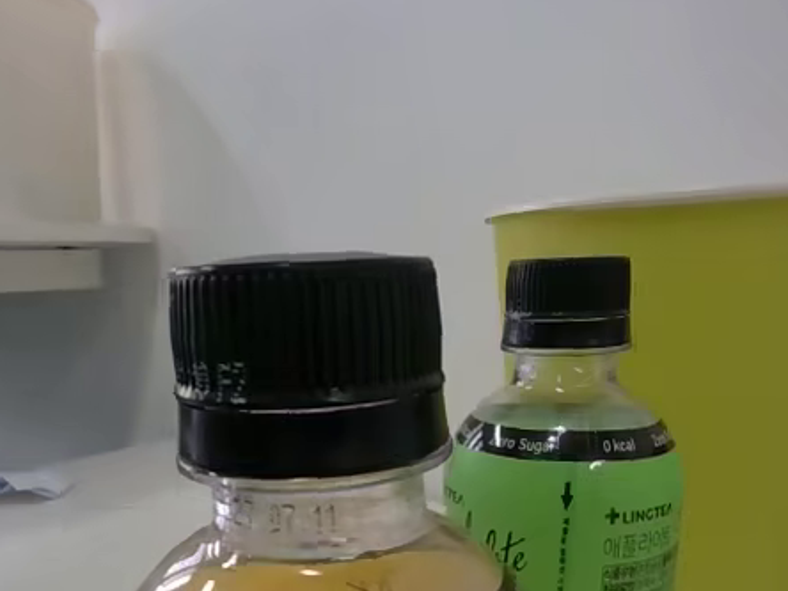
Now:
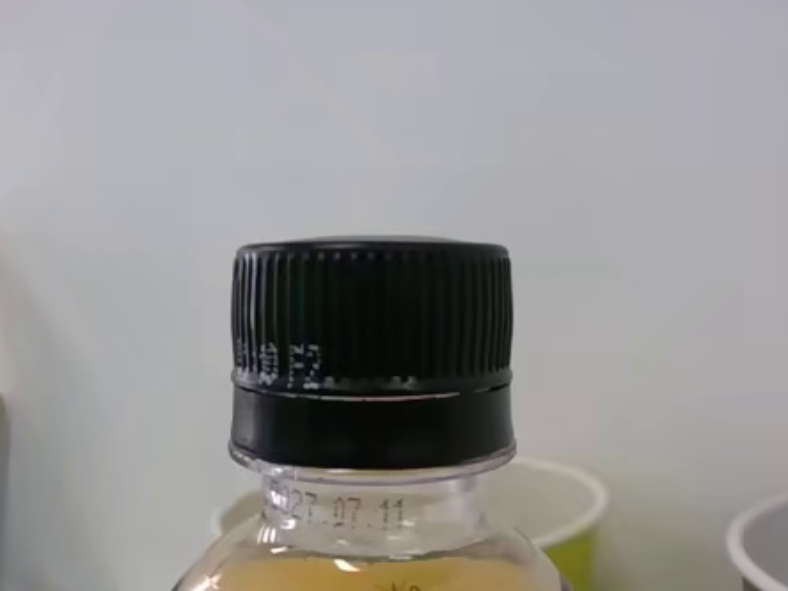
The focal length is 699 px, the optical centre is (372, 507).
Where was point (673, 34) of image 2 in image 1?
out of view
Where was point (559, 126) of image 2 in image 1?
out of view
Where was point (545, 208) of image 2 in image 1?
out of view
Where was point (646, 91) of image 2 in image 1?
out of view
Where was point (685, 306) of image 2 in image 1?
out of view
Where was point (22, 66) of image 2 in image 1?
out of view
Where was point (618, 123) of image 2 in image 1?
out of view
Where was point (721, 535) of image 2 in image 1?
out of view
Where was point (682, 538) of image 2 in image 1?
out of view
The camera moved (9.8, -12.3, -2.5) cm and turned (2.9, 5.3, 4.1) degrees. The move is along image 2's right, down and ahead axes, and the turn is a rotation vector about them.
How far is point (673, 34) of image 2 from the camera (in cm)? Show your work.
In image 1: out of view, so can't triangulate
Estimated depth ≈ 34.4 cm
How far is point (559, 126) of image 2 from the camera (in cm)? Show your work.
In image 1: out of view, so can't triangulate
Estimated depth ≈ 38.8 cm
